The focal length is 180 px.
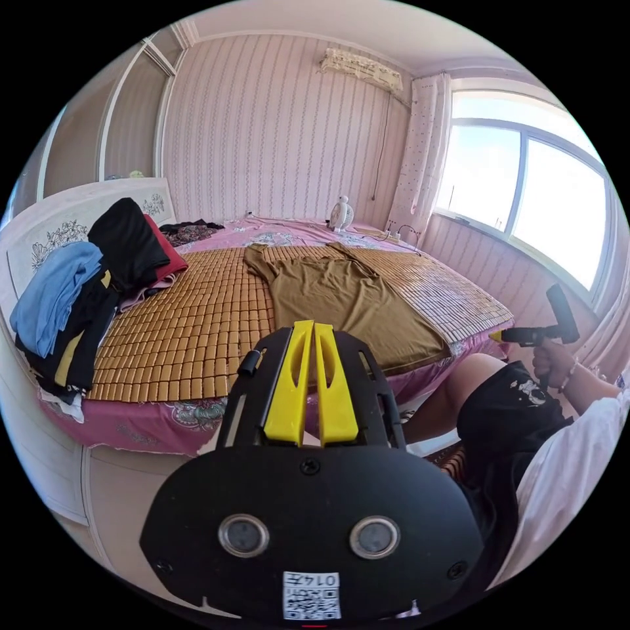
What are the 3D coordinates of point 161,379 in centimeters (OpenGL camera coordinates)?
(-39.8, -14.9, -35.7)

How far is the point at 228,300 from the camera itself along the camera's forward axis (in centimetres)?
64.7

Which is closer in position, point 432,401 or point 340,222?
point 432,401

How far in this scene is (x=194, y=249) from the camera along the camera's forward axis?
114.3 cm

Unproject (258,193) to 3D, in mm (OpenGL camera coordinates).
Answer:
(-786, 1717, -2056)

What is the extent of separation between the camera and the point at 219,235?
1466 millimetres

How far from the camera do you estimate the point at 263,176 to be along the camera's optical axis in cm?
192.8

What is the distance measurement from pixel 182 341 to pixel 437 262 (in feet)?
6.494

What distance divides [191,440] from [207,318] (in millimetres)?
389

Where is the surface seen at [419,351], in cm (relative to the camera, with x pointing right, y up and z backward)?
(33.7, -9.9, -55.4)

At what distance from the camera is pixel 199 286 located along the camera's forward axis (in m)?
0.720

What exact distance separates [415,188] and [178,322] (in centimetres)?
311.7

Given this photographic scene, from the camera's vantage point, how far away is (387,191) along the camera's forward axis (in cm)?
245.1

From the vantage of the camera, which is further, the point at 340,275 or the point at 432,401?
the point at 340,275

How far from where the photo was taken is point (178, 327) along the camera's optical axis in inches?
20.05

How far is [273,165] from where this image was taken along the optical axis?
186.5 centimetres

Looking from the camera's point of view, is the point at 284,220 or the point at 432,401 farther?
the point at 284,220

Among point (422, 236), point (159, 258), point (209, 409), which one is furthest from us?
point (422, 236)

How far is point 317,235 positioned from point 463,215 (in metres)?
1.984

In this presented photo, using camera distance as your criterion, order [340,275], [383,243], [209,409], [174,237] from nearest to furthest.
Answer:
[209,409], [340,275], [174,237], [383,243]

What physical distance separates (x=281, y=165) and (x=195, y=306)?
2378mm

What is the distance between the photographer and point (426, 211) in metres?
2.046

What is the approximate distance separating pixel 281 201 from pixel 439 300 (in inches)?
92.66
